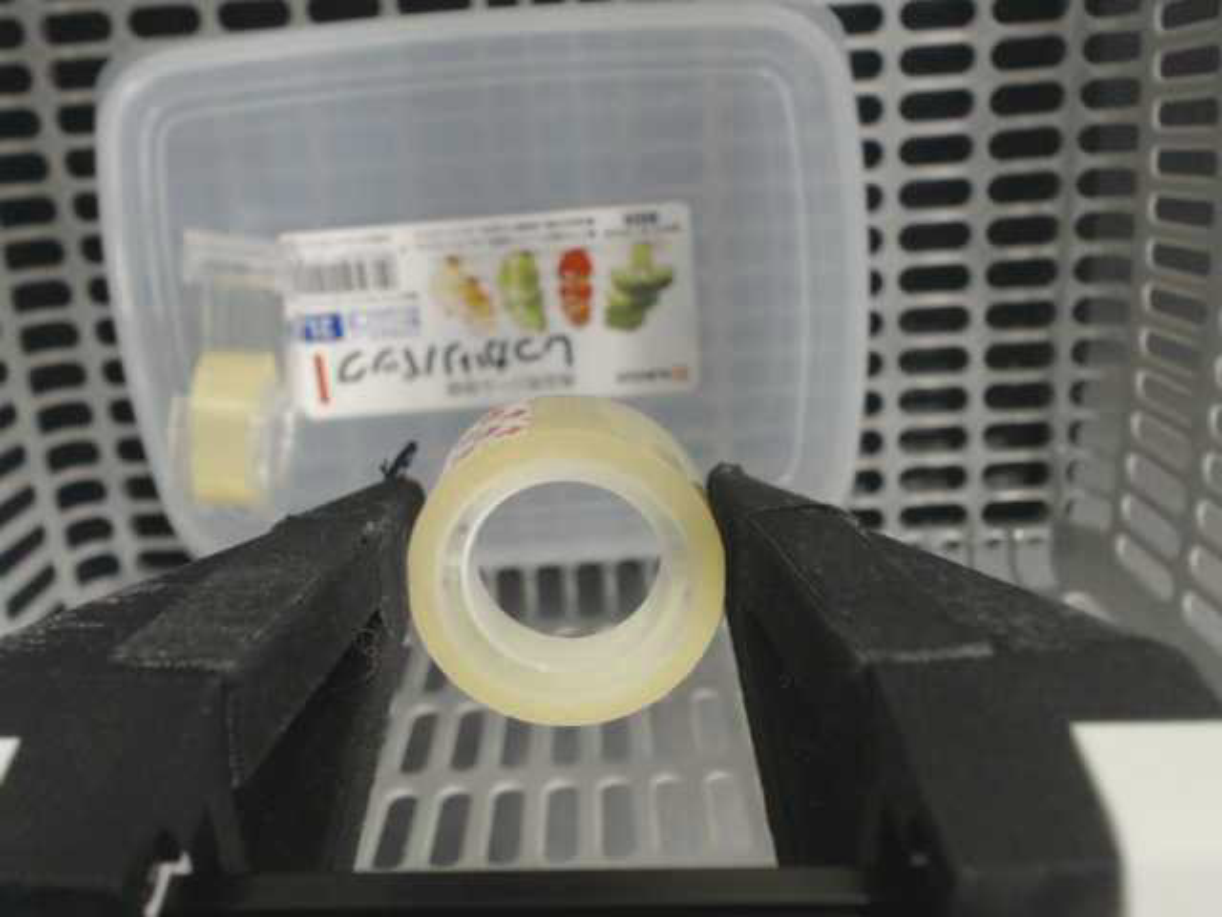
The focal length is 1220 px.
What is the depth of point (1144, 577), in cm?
40.2
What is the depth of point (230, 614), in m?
0.113
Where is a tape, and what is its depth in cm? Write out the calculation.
Position in the image: (235, 381)
Endpoints: (222, 504), (237, 352)
Apparent size = √((237 − 222)² + (504 − 352)²) = 153 px
Physical size ≈ 4.1 cm
Depth = focal length × physical size / apparent size = 1220 × 4.1 / 153 = 32.7 cm
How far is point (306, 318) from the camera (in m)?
0.346
